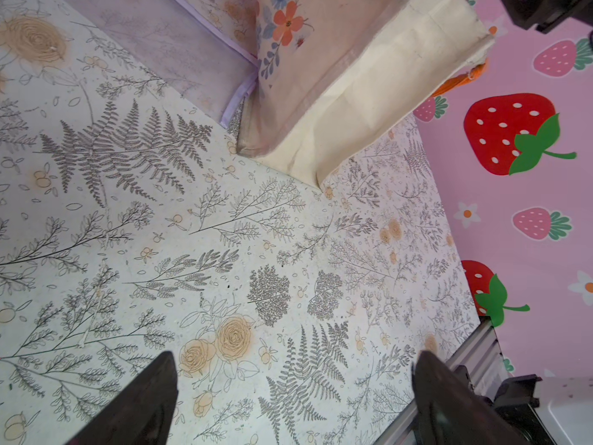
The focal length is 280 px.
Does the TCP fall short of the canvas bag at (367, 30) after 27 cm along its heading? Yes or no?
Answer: no
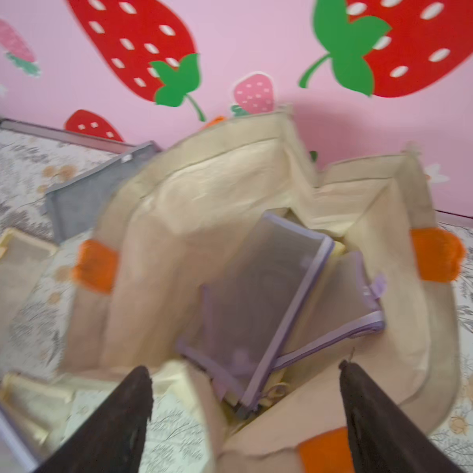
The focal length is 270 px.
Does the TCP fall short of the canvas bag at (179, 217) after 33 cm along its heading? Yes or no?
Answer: no
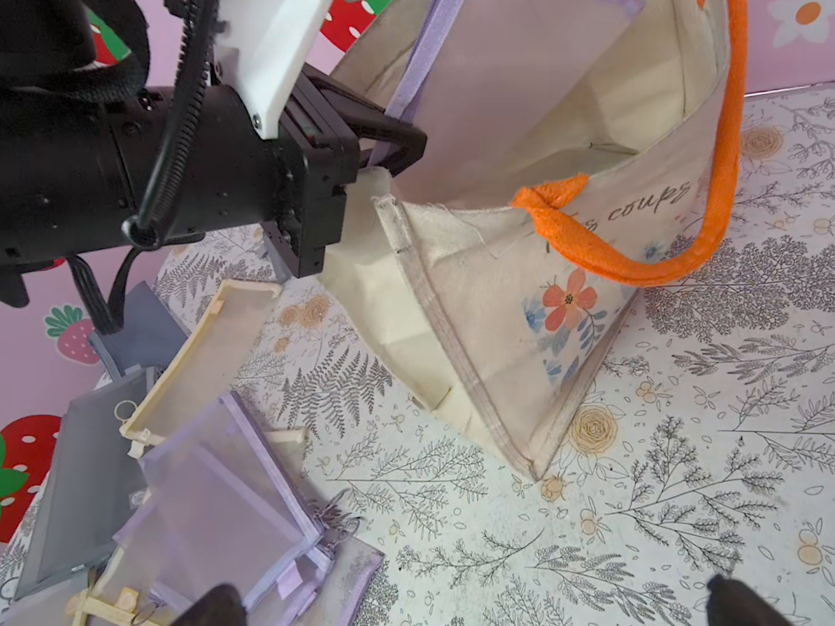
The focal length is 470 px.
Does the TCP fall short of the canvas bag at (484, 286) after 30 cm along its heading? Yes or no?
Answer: no
